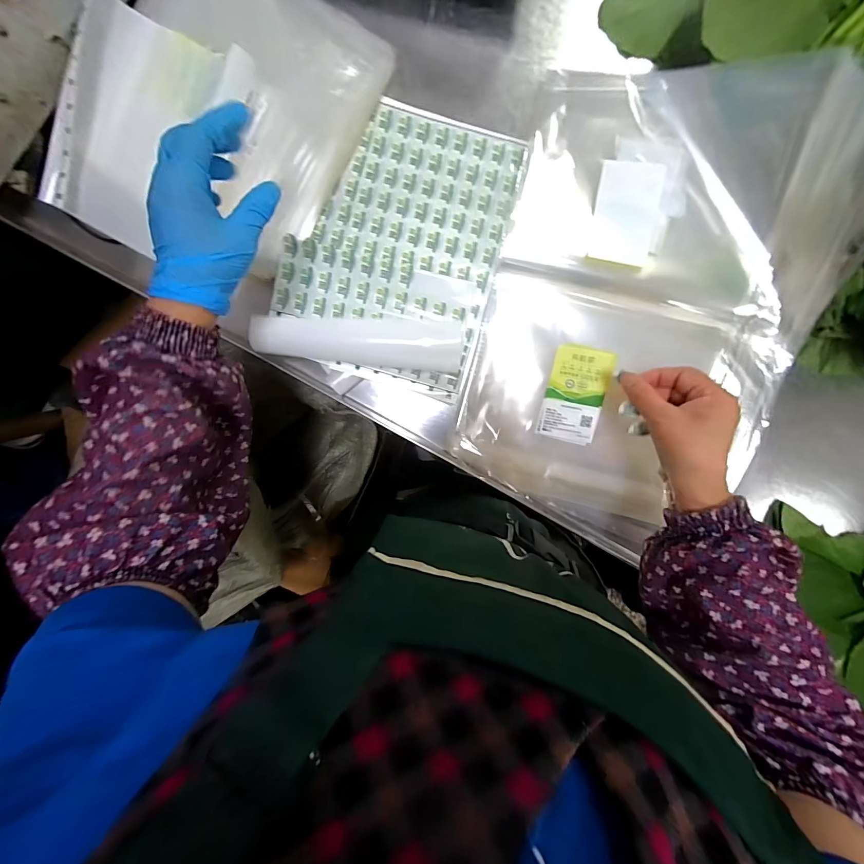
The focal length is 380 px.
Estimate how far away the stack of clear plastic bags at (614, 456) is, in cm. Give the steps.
Opposite edges: (474, 344), (766, 424)
Actual span ≈ 33.9 cm
Apparent span = √((766 − 474)² + (424 − 344)²) = 303 px
Depth = focal length × actual span / apparent span = 380 × 33.9 / 303 = 42.5 cm
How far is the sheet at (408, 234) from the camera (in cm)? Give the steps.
Opposite edges: (417, 108), (352, 319)
Actual span ≈ 23.9 cm
Apparent span = √((417 − 352)² + (319 − 108)²) = 221 px
Depth = focal length × actual span / apparent span = 380 × 23.9 / 221 = 41.1 cm
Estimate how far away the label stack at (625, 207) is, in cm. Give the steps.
Opposite edges: (638, 161), (620, 265)
Actual span ≈ 10.8 cm
Apparent span = √((638 − 620)² + (265 − 161)²) = 106 px
Depth = focal length × actual span / apparent span = 380 × 10.8 / 106 = 38.7 cm
